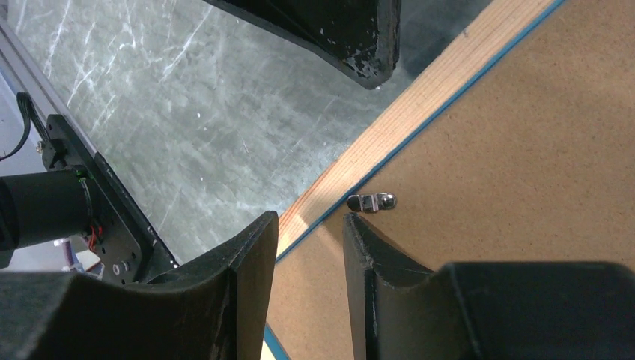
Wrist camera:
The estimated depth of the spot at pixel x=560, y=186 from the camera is 11 cm.
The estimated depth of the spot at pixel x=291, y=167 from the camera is 19 cm.
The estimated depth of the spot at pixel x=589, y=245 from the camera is 11 cm.
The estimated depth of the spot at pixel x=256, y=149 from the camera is 20 cm.
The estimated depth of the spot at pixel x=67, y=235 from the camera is 30 cm.
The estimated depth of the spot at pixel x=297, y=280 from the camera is 18 cm.
